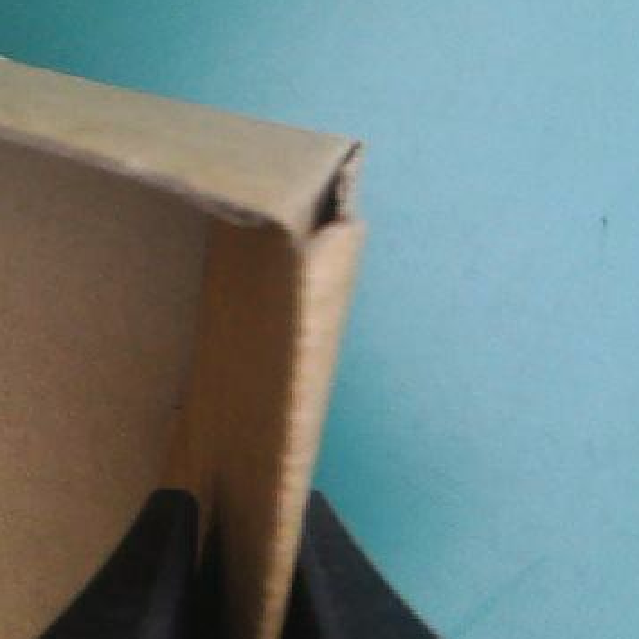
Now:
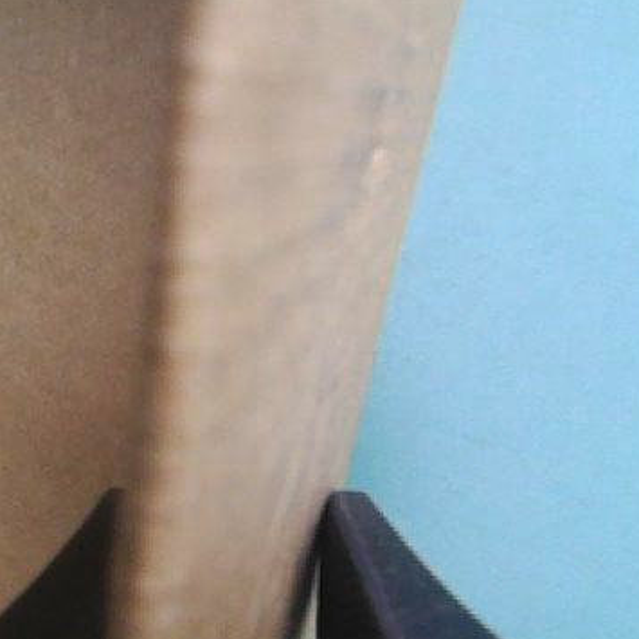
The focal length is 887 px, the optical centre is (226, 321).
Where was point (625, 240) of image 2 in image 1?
out of view
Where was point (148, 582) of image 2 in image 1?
moved
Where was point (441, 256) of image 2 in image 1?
[632, 425]
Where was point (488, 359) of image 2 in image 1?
out of view
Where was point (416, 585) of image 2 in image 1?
on the gripper
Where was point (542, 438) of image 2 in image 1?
out of view
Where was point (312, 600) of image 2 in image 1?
moved
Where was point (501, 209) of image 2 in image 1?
out of view
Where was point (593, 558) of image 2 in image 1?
out of view
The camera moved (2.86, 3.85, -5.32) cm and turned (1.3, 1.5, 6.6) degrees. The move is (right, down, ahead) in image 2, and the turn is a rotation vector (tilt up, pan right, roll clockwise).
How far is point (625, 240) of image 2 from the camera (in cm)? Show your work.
Same point in image 1: out of view, so can't triangulate
Depth: about 26.7 cm
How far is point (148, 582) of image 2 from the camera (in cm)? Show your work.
Same point in image 1: it moved, so can't triangulate
Depth: about 7.1 cm
